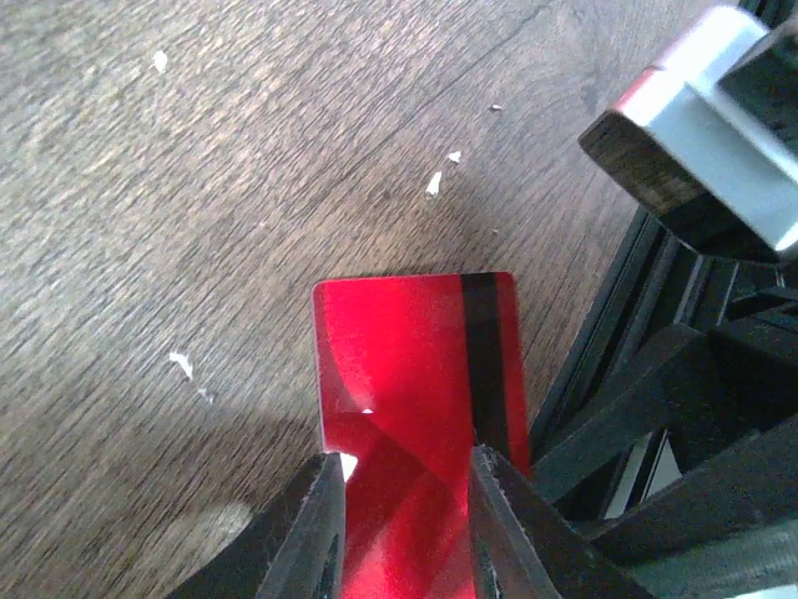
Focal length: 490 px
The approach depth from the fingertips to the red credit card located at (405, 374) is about 0.8in.
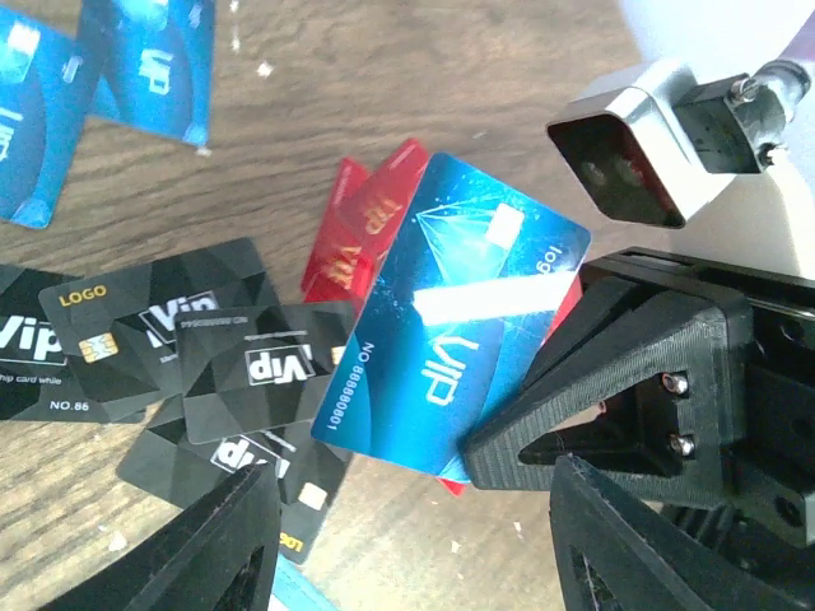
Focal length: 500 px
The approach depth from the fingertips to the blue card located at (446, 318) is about 2.0in.
